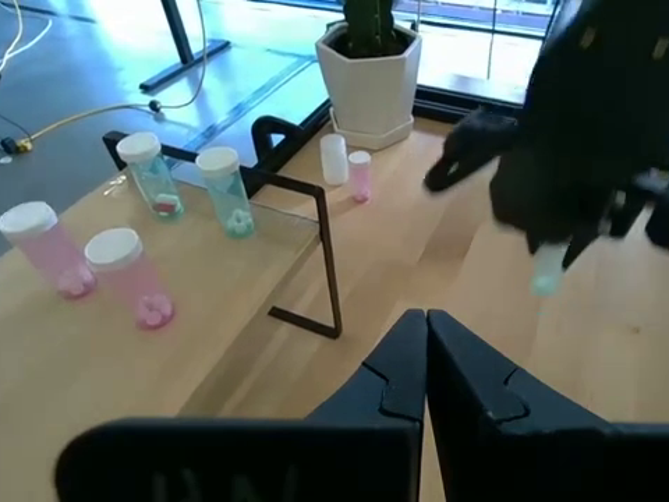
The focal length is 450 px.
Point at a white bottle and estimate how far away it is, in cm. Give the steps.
Position in the image: (335, 166)
Edges: (334, 134), (334, 184)
Size in the image = 184 - 134 = 50 px
Actual size: about 6.6 cm
Distance = focal length * actual size / size in the image = 450 * 6.6 / 50 = 59.4 cm
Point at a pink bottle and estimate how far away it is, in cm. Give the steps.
Position in the image: (28, 225)
Edges: (14, 207), (91, 289)
Size in the image = sqrt((91 - 14)^2 + (289 - 207)^2) = 112 px
Actual size: about 6.6 cm
Distance = focal length * actual size / size in the image = 450 * 6.6 / 112 = 26.5 cm
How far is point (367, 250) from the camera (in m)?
0.530
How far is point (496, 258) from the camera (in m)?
0.519
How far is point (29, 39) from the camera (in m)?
3.175
